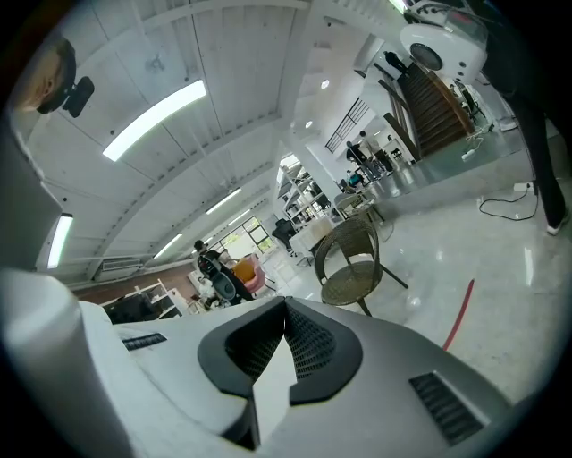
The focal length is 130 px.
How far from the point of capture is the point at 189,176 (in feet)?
7.099

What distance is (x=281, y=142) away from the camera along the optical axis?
9.143 ft

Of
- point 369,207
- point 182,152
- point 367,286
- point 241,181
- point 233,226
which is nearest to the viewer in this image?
point 367,286

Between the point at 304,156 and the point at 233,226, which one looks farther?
the point at 233,226

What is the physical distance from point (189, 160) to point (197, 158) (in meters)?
0.157

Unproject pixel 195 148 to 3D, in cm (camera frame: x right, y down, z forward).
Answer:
(-146.4, -128.2, 173.5)

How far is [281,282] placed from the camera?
2570mm

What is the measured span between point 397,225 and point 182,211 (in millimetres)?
4322

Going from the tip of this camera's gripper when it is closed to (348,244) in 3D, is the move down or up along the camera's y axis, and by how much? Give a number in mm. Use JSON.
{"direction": "down", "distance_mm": 57}

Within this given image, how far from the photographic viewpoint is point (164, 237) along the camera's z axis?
10.081 feet

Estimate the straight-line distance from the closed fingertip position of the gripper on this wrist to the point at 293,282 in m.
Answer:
2.279

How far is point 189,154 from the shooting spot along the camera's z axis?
1.734m

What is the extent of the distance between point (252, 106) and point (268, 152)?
5.402 feet

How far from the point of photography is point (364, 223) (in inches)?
27.84

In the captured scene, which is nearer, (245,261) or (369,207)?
(369,207)

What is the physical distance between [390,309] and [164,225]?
14.391 feet

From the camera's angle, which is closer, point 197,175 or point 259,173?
point 197,175

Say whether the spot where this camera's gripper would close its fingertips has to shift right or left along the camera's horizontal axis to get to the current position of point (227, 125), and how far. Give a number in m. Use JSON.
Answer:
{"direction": "left", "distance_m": 0.948}

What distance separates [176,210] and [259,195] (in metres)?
2.717

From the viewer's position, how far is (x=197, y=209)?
3.353m

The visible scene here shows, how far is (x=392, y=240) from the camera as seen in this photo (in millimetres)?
1290

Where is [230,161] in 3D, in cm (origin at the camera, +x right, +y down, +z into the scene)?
(-124.6, -148.8, 267.2)

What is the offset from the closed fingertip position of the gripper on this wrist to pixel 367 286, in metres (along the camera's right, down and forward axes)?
(0.404, 0.230, 0.467)

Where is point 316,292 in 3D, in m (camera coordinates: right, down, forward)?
(0.353, 0.751, 1.473)

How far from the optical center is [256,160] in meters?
3.355

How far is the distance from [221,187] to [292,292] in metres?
3.111

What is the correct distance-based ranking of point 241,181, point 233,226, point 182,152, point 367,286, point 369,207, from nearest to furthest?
point 367,286, point 369,207, point 182,152, point 241,181, point 233,226
